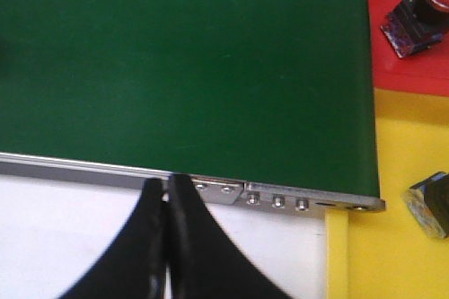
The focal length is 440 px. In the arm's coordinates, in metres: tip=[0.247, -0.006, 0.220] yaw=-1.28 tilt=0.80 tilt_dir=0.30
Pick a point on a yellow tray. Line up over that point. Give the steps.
Yellow tray: pixel (389, 270)
Going straight down, the gripper lands at: (181, 258)
Gap right in the picture: about 0.137 m
Gap up in the picture: about -0.003 m
Picture right, in the arm's axes = (cos(yaw), sin(yaw)) = (cos(-1.28), sin(-1.28)) = (0.287, -0.958)
Picture up, in the arm's axes = (-sin(yaw), cos(yaw)) = (0.958, 0.287)
Move = gap right * picture right + gap up * picture up = 0.137 * (0.287, -0.958) + (-0.003) * (0.958, 0.287) = (0.036, -0.132) m
Target = tip + move = (0.247, -0.006) + (0.036, -0.132) = (0.283, -0.138) m
Length of the move = sqrt(0.036^2 + (-0.132)^2) = 0.137 m
Lined up before the move (within 0.02 m)? 0.137 >= 0.02, so no
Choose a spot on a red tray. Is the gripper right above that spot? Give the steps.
Red tray: pixel (426, 73)
Going straight down, the gripper lands at: (181, 258)
Gap right in the picture: about 0.195 m
Gap up in the picture: about 0.138 m
Picture right, in the arm's axes = (cos(yaw), sin(yaw)) = (cos(-1.28), sin(-1.28)) = (0.287, -0.958)
Picture up, in the arm's axes = (-sin(yaw), cos(yaw)) = (0.958, 0.287)
Move = gap right * picture right + gap up * picture up = 0.195 * (0.287, -0.958) + 0.138 * (0.958, 0.287) = (0.188, -0.147) m
Target = tip + move = (0.247, -0.006) + (0.188, -0.147) = (0.435, -0.153) m
Length of the move = sqrt(0.188^2 + (-0.147)^2) = 0.239 m
Lined up (within 0.02 m)? 0.239 >= 0.02, so no
